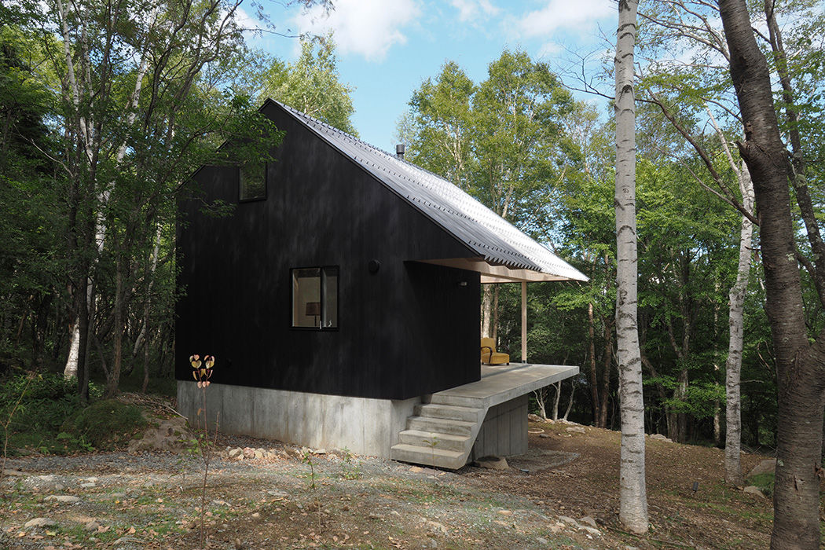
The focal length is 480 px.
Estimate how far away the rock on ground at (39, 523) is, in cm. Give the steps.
Edge pixels: (24, 525), (55, 523)
True span ~ 22.2 cm
Span in the image = sqrt((55 - 24)**2 + (525 - 523)**2) = 31 px
Distance = focal length * true span / span in the image = 480 * 22.2 / 31 = 343.7 cm
